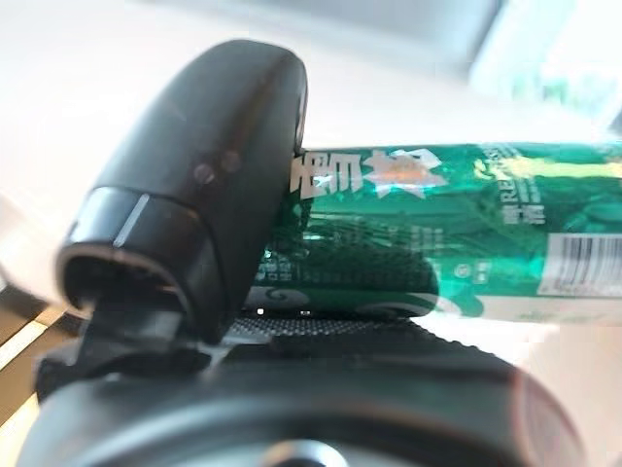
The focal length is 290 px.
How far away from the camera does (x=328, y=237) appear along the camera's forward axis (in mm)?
78

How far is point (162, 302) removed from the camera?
53 millimetres

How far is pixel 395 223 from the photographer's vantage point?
0.076m

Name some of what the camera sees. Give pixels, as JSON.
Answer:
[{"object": "can", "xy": [466, 224]}]
